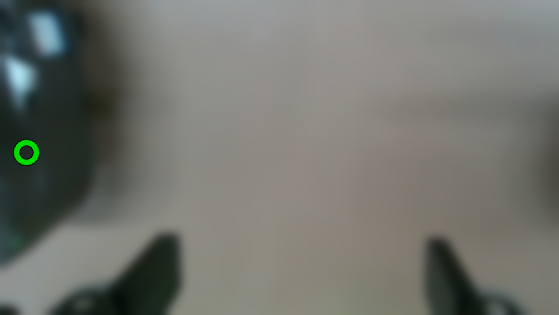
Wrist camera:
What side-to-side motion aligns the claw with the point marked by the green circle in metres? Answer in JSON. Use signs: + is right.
{"right_m": -0.316}

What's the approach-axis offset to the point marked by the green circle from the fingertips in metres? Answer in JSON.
{"value_m": 0.278}

